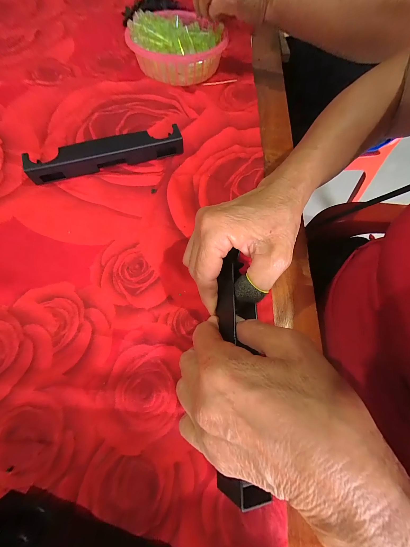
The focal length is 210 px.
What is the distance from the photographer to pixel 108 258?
0.757 feet

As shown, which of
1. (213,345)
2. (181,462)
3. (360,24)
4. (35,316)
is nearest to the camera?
(213,345)

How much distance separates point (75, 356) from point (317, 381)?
7.44 inches

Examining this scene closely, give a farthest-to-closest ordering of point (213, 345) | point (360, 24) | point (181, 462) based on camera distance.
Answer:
point (360, 24)
point (181, 462)
point (213, 345)

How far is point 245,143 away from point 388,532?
374 mm

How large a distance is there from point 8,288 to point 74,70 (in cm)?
41.1

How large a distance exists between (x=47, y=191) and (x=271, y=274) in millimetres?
284

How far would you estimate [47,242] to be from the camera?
0.23 metres

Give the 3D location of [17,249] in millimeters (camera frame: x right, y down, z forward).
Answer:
(-202, -26, 229)

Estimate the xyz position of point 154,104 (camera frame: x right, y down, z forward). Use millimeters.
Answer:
(-82, -274, 347)

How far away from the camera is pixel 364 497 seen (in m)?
0.09

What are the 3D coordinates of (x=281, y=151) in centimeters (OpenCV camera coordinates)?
(11.4, -18.2, 31.9)

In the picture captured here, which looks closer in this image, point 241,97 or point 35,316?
point 35,316

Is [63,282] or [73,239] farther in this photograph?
[73,239]

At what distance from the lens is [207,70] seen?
0.36 meters

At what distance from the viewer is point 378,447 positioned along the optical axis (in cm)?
9.1

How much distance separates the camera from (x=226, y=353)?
12.4 cm

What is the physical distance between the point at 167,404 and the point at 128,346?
2.32 inches

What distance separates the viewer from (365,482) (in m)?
0.09

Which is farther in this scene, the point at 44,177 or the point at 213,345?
the point at 44,177

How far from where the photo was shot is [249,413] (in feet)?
0.36

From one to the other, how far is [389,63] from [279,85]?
0.21 meters

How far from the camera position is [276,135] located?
33.6cm
